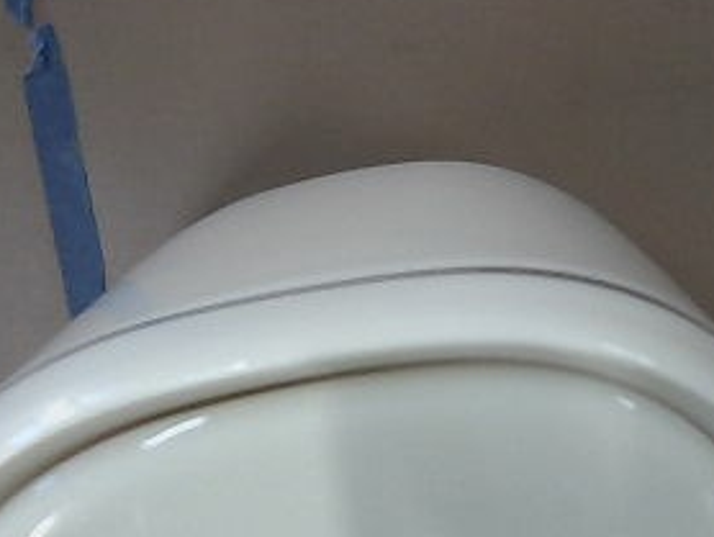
Input: Find the distance between pixel (468, 93) and the camera. Roughly is fine.
Output: Roughly 0.26 m.
Input: Based on this photo, what's the distance between pixel (561, 29) and pixel (476, 489)? Roughly is fine.
Output: Approximately 0.14 m.
Input: What's the distance from my viewpoint to pixel (532, 80)? Roughly is fine.
Output: 0.26 m from the camera.
Input: Find the real distance, not the image one, between pixel (224, 173) and pixel (532, 80). Roughly is fine.
Output: It's about 0.07 m.
Input: how much deeper in the frame is pixel (224, 173) than pixel (476, 489)
Roughly is fine.
Output: Around 0.13 m, I think.
